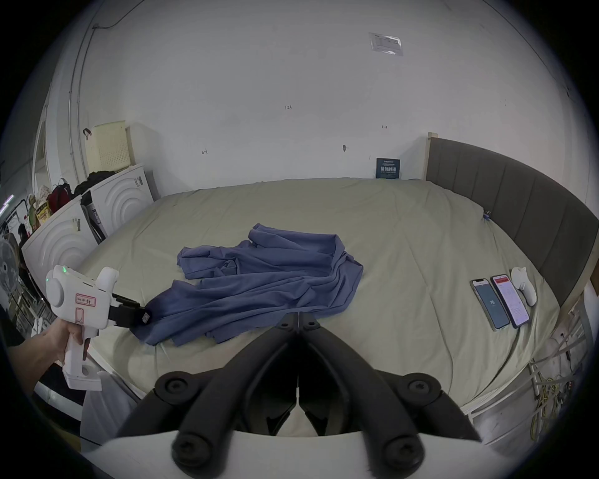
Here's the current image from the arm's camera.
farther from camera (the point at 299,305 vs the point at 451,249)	the point at 451,249
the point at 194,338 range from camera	245 mm
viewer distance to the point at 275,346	72 mm
